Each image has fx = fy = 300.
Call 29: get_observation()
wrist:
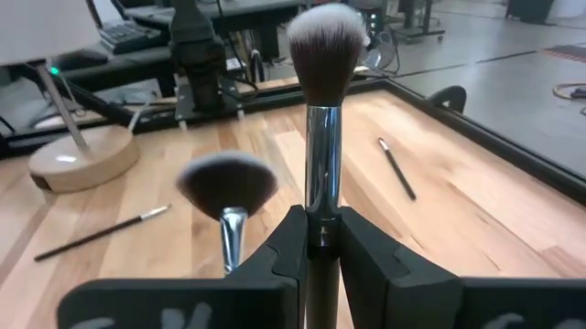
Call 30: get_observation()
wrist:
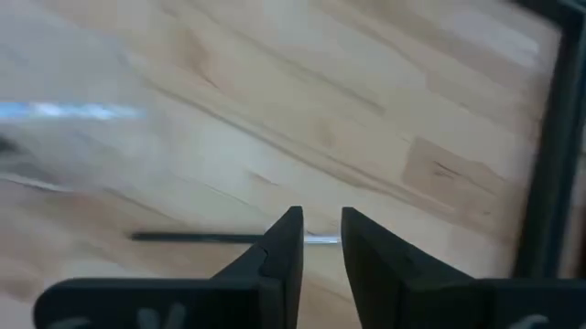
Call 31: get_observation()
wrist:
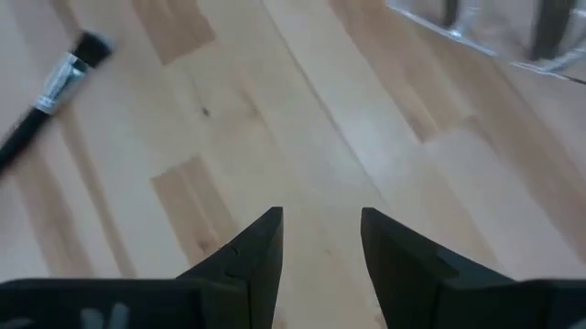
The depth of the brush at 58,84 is 22 centimetres.
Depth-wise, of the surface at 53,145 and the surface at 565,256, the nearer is the surface at 565,256.
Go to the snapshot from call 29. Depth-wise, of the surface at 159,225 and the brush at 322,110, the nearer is the brush at 322,110.
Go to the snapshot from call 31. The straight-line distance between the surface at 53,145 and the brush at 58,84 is 5 centimetres.
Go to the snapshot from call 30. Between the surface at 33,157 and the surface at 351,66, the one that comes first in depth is the surface at 33,157.
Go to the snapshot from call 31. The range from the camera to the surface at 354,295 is 19 centimetres.
